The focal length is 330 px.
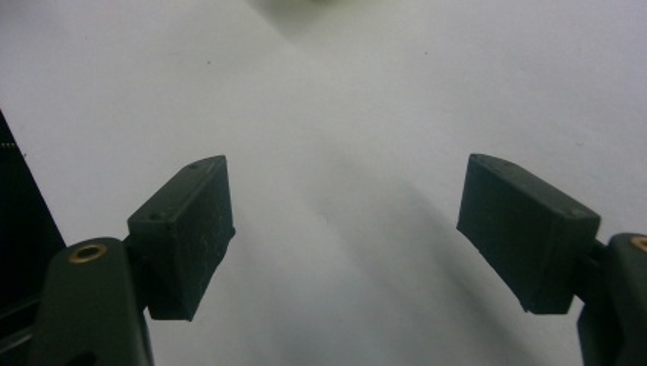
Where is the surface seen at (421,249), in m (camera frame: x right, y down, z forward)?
(0.037, 0.025, 0.125)

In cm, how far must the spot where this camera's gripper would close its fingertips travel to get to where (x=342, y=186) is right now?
2.9

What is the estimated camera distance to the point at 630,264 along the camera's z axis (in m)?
0.060

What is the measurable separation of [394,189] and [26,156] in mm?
205

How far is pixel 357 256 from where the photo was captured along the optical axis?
130mm

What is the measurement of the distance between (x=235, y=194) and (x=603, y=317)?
0.130m

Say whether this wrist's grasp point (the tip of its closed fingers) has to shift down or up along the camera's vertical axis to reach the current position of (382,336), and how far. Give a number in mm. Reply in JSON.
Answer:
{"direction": "down", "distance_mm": 49}

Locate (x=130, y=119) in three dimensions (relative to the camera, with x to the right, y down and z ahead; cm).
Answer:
(-10.4, -3.4, 17.9)

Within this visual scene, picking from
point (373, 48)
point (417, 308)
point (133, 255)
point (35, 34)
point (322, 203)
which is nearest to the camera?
point (133, 255)

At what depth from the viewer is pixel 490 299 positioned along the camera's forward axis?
0.115 m

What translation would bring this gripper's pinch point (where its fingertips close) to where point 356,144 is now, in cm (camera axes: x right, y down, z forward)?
(0.6, -2.3, 3.3)

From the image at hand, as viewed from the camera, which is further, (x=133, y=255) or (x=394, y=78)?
(x=394, y=78)

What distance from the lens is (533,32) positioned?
0.144 metres

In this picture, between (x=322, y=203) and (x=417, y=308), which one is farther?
(x=322, y=203)

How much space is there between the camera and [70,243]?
16.1cm

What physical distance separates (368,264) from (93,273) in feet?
0.298

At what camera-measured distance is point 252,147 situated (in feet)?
0.514

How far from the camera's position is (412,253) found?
0.125m

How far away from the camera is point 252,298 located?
13.4cm

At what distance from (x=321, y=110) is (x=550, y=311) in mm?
115

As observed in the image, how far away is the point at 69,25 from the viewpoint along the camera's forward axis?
21.8cm

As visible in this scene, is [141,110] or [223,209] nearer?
[223,209]

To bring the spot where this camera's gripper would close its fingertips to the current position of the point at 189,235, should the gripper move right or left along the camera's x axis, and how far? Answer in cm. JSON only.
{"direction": "left", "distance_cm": 3.9}

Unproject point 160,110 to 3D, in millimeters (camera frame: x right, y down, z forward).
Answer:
(-87, -39, 177)

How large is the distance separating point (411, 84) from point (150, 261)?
12.6cm

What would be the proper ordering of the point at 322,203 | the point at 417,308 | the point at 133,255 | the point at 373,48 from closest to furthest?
the point at 133,255 < the point at 417,308 < the point at 322,203 < the point at 373,48

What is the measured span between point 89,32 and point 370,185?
20.8 cm
